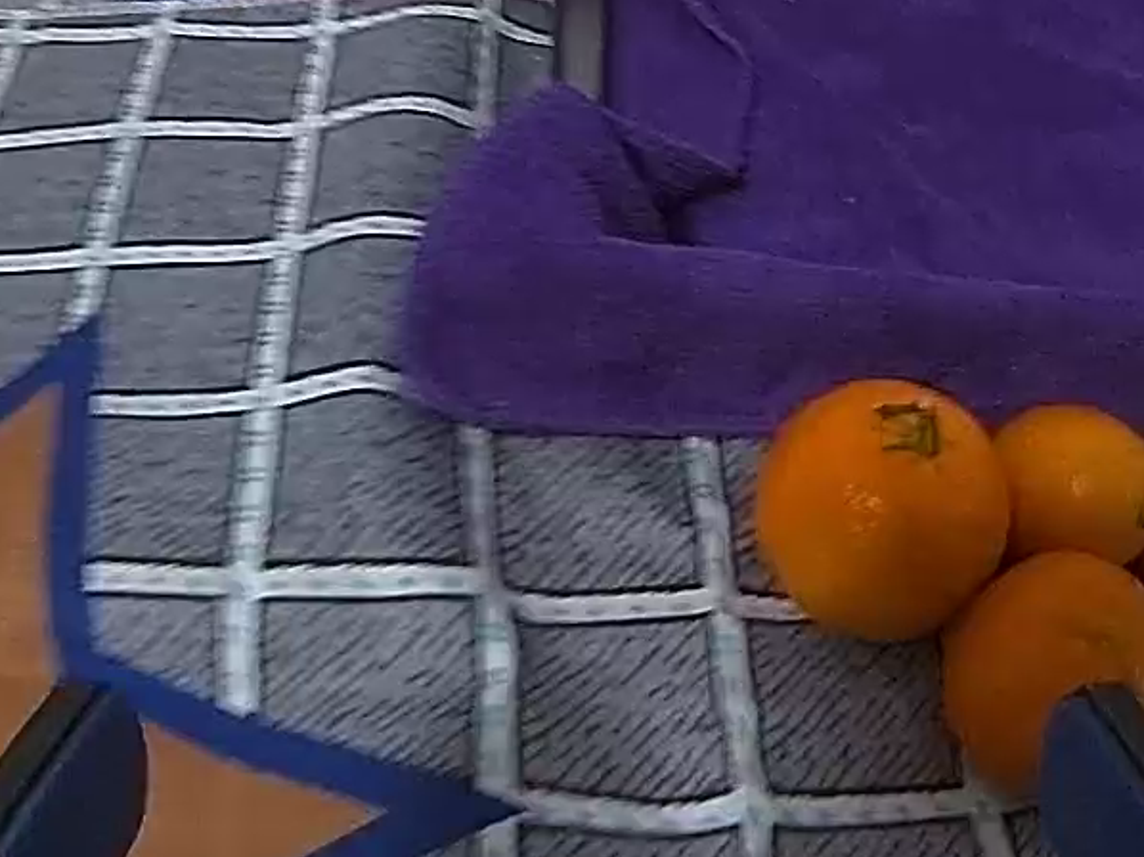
If the large orange @ column 877, row 494 were slid to the purple cloth @ column 993, row 113, which way would it move in the image, down or up?
[1] down [2] up

2

Would a 2.9 centimeters gap between the fingers be too small for the large orange @ column 877, row 494?
[1] Yes [2] No

1

With the purple cloth @ column 993, row 113 as the destination, does the large orange @ column 877, row 494 travel closer to the camera or farther from the camera?
[1] farther [2] closer

1

